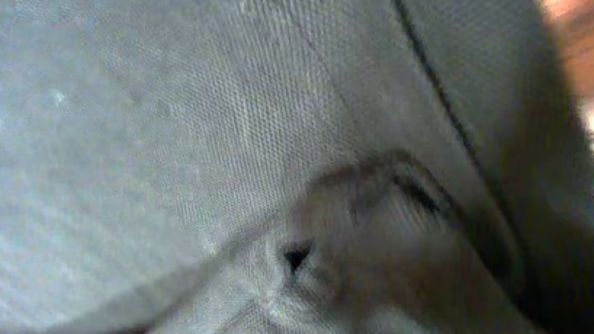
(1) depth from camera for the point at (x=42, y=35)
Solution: 9.9 centimeters
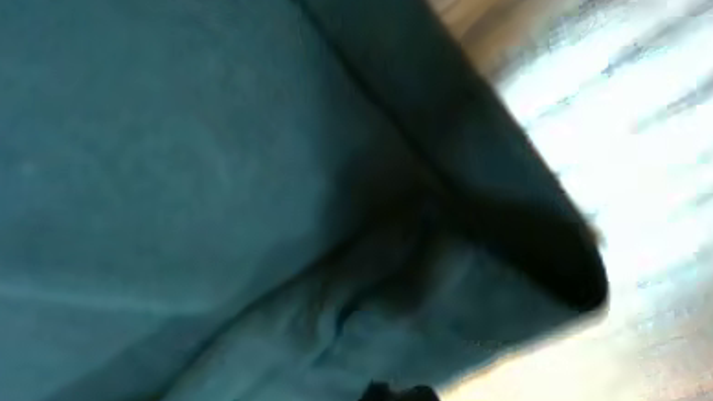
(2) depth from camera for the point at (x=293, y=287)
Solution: 12.8 centimeters
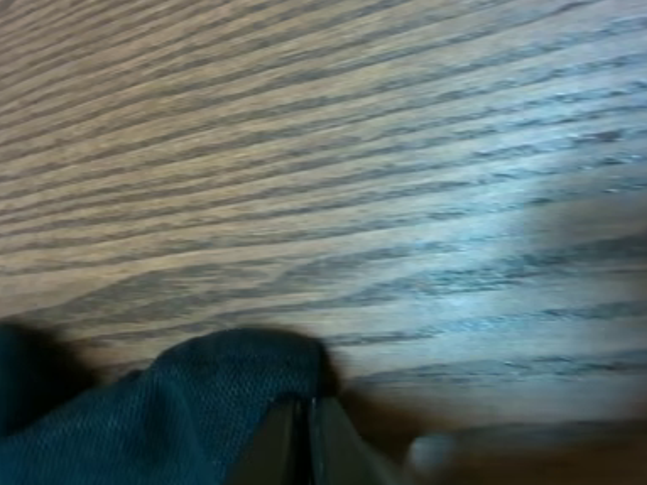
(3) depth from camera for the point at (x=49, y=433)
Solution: 13.2 centimeters
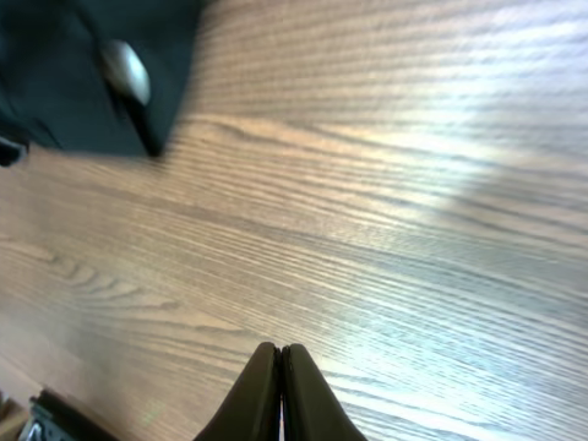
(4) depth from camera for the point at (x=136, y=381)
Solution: 40.1 centimeters
